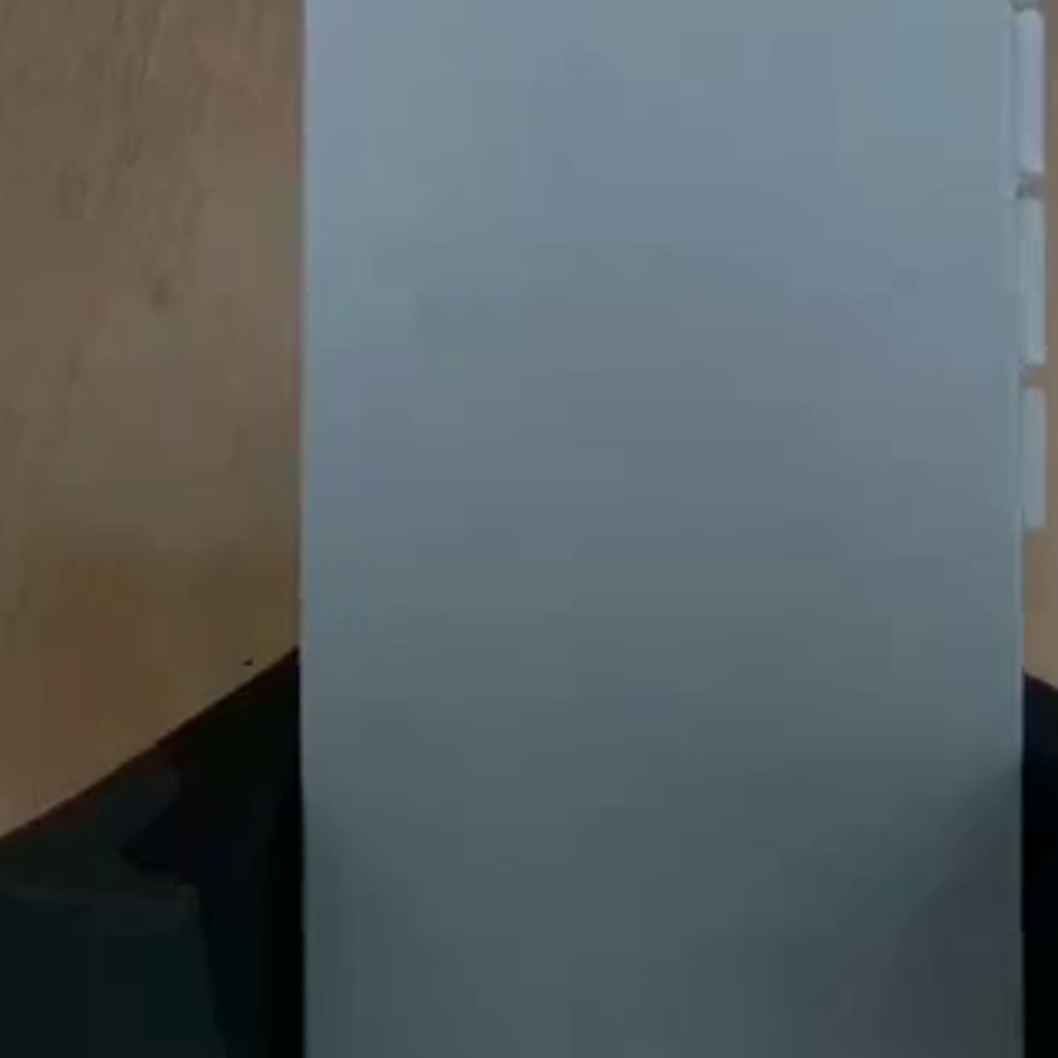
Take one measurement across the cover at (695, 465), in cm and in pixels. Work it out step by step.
Actual size ≈ 5.0 cm
Edges: (304, 465), (1029, 465)
Size in pixels = 1029 - 304 = 725 px
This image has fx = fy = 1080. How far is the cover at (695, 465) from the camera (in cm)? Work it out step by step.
Depth = focal length · actual size / size in pixels = 1080 · 5.0 / 725 = 7.4 cm
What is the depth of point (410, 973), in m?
0.073
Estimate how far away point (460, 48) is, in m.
0.075
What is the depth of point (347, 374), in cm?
7.4
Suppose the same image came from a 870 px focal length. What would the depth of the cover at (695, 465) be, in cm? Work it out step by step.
Depth = focal length · actual size / size in pixels = 870 · 5.0 / 725 = 6.0 cm
